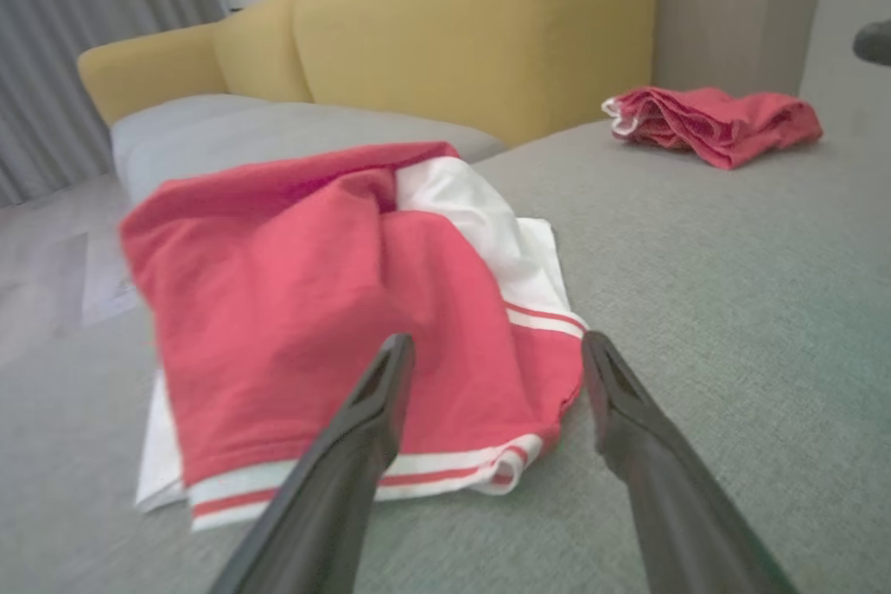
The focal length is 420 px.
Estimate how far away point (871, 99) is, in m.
0.774
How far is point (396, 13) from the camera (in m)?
0.857
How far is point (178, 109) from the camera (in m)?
1.644
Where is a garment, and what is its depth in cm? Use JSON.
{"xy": [288, 310], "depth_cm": 14.1}
